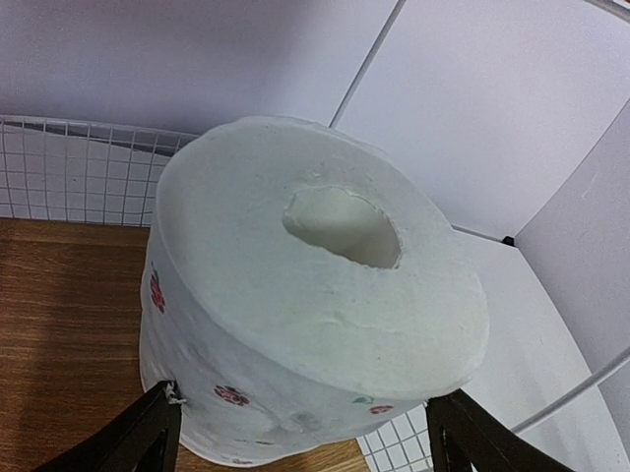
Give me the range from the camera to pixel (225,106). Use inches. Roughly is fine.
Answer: 12 in
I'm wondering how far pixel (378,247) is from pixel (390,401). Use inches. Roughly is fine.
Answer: 2 in
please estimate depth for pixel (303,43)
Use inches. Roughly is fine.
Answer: 11 in
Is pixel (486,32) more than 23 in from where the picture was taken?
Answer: no
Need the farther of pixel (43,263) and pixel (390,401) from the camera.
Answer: pixel (43,263)
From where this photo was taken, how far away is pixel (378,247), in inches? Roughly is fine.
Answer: 4 in
